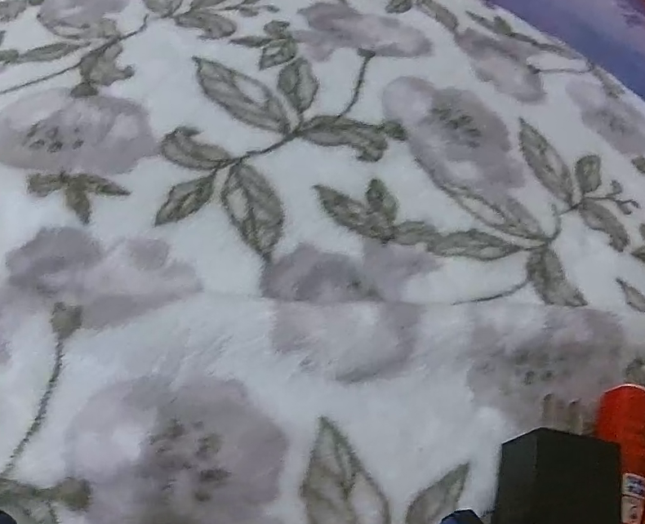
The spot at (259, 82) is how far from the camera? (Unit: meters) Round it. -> around 0.22 m
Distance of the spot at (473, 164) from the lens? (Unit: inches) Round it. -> around 9 in
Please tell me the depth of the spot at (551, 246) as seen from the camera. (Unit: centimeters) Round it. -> around 20 cm
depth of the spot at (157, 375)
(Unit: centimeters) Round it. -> around 14 cm
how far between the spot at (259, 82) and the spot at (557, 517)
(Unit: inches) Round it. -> around 8 in
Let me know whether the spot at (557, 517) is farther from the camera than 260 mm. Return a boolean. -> false
